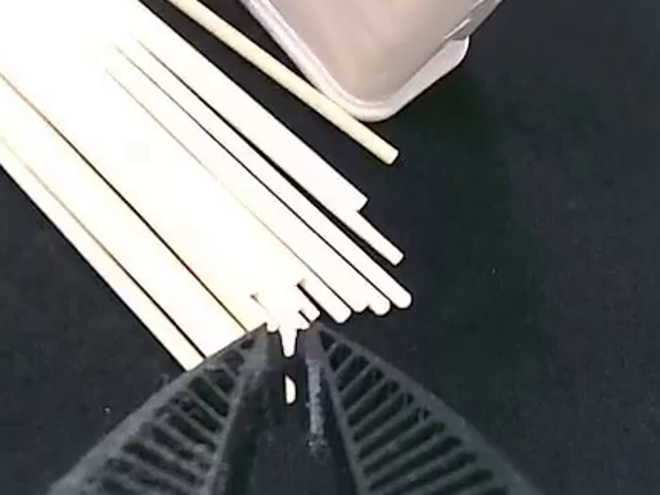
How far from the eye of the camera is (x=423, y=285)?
226 mm

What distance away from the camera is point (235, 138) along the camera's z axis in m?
0.217

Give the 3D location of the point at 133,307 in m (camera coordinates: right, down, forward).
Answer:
(-0.054, 0.016, 0.191)

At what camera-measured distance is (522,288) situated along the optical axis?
240 millimetres

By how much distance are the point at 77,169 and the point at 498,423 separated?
149 mm

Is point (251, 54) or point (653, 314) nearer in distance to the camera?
point (251, 54)

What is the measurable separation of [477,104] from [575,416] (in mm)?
117

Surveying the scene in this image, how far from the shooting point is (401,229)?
0.758ft

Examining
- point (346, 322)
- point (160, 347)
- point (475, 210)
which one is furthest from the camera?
point (475, 210)

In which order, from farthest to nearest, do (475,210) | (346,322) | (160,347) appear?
(475,210) → (346,322) → (160,347)

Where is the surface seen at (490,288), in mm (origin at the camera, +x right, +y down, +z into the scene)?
(55, 14, 235)

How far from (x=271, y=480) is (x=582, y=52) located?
0.213 m

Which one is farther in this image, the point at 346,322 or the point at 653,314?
the point at 653,314

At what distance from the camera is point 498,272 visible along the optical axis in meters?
0.238

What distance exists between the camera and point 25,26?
0.204 metres

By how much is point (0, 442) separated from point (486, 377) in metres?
0.141

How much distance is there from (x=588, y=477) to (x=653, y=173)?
0.127 metres

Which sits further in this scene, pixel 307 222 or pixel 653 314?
pixel 653 314

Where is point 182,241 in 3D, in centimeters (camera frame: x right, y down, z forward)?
(-4.2, -0.2, 19.9)

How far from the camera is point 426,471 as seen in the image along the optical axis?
0.096 m

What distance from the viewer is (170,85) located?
0.215 m

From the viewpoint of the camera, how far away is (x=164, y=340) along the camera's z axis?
191 mm

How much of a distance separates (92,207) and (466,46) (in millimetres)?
151
